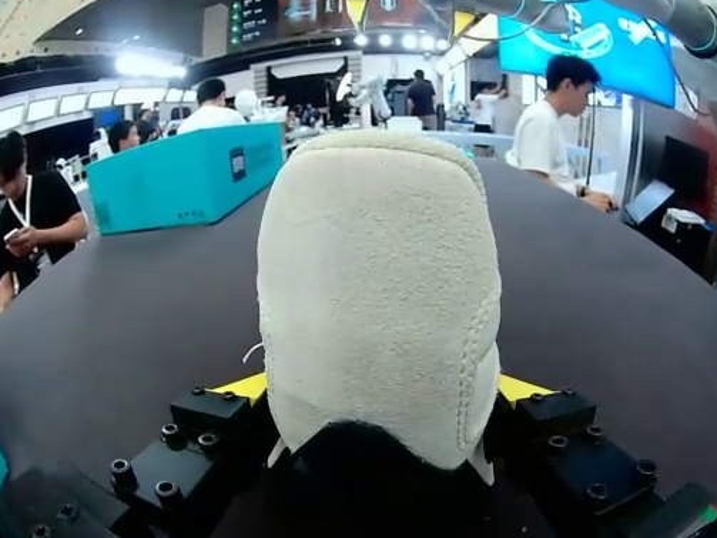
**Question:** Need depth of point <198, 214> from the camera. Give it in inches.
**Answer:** ~15.7 inches

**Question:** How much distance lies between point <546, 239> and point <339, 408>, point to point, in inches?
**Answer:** ~13.2 inches

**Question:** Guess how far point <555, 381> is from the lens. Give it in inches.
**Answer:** ~5.3 inches

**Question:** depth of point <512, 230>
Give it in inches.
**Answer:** ~13.1 inches

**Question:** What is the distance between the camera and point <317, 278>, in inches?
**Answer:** ~2.5 inches

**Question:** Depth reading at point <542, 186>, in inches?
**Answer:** ~21.6 inches

